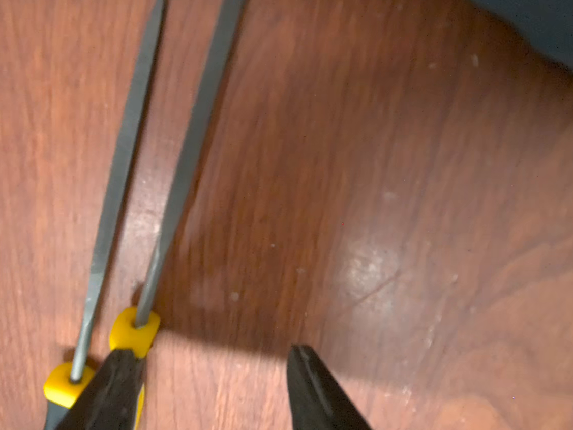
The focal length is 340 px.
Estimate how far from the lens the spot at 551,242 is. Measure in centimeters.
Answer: 10.4
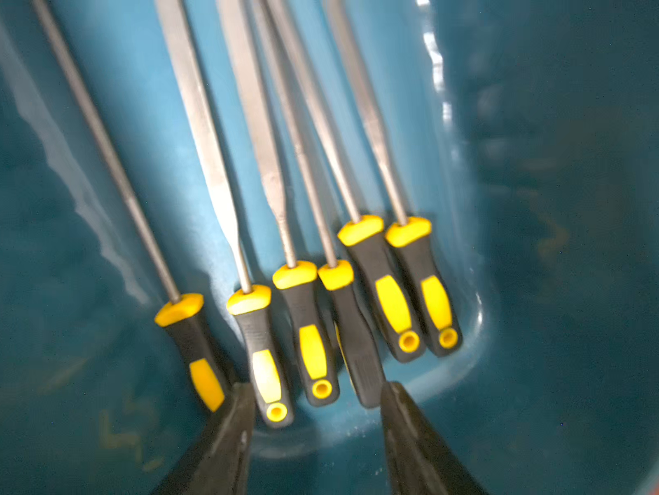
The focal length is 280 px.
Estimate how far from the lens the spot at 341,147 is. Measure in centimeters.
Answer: 10.3
